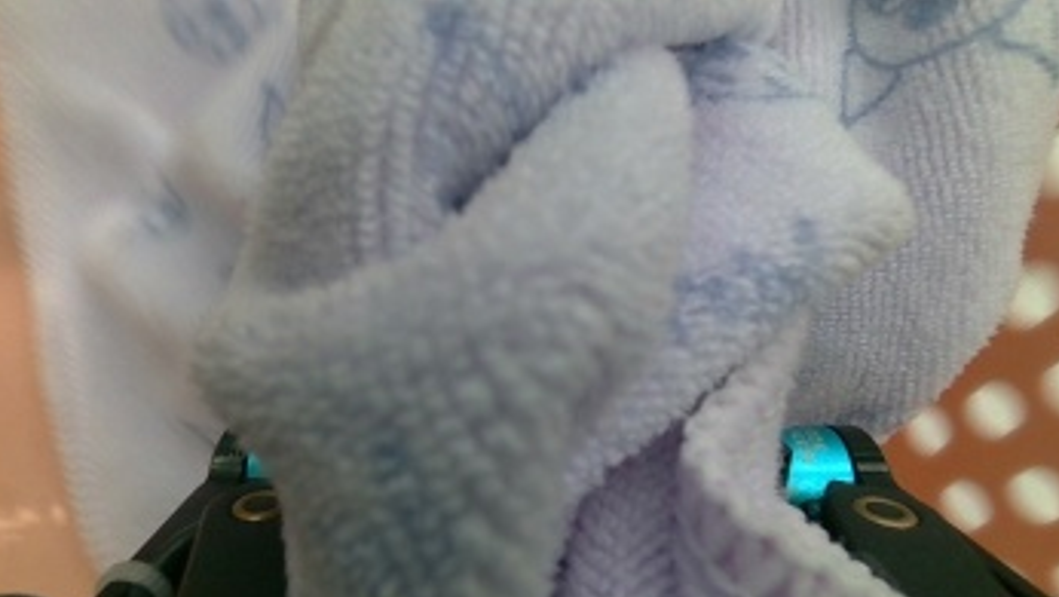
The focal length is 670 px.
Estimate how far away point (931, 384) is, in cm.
9.3
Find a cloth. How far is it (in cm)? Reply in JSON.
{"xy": [632, 218], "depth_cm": 5.5}
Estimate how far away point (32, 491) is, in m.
0.149
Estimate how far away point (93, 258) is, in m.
0.154
